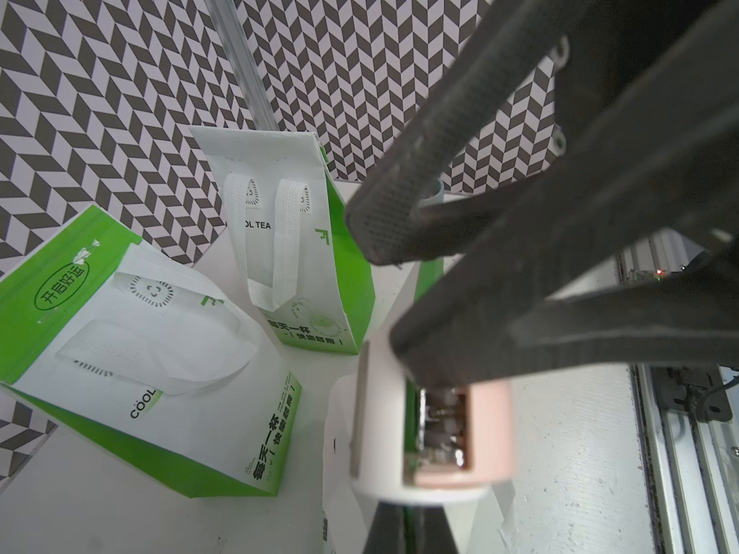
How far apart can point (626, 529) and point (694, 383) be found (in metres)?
0.18

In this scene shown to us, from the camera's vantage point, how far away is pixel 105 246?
8.76 inches

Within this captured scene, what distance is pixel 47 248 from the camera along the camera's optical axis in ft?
0.66

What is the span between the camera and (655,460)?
0.29m

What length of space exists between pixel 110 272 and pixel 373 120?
0.56m

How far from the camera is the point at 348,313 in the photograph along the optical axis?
37.5 cm

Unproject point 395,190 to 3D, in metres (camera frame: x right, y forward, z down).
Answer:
(0.007, 0.076, -0.019)

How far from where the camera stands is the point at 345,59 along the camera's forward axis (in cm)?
59.1

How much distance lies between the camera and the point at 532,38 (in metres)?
0.06

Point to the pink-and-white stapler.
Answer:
(427, 432)

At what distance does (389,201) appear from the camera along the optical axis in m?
0.08

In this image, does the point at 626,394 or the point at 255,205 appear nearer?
the point at 255,205

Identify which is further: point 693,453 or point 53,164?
point 53,164

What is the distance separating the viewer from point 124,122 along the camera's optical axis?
0.48 meters

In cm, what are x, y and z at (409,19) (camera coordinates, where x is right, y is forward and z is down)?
(6.7, 51.3, -38.0)

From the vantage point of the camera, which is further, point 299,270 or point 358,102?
point 358,102

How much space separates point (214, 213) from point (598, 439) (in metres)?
0.69

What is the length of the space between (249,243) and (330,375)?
0.19 m
